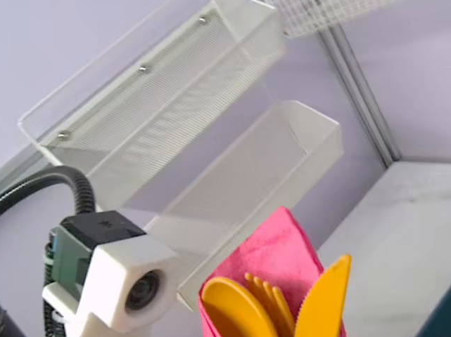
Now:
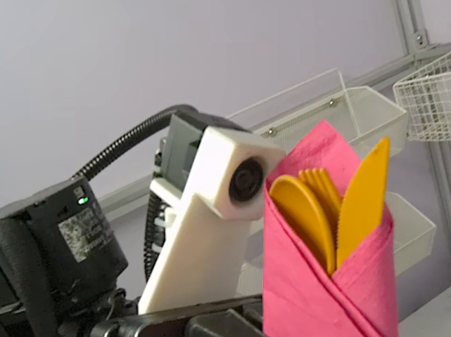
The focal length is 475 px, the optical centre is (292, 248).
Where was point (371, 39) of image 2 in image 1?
out of view
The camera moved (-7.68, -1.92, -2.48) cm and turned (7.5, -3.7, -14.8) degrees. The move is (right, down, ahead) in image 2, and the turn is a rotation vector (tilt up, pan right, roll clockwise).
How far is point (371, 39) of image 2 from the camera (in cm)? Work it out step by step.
In image 1: out of view, so can't triangulate
Estimated depth ≈ 79.4 cm
